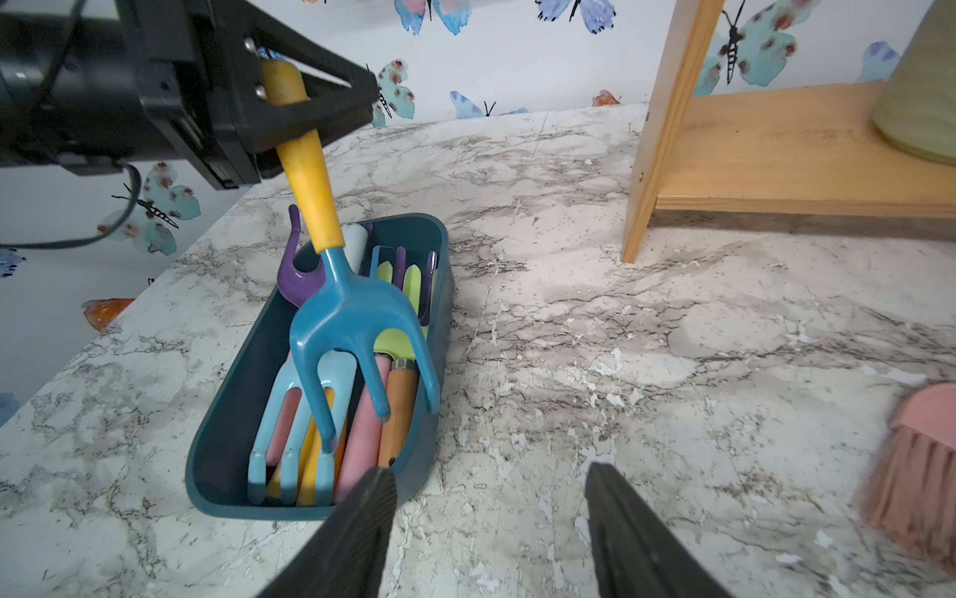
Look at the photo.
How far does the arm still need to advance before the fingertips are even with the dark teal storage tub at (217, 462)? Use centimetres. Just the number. 9.1
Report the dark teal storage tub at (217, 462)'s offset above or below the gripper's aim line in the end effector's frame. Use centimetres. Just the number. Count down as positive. 10.6
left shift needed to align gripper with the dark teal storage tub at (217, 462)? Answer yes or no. Yes
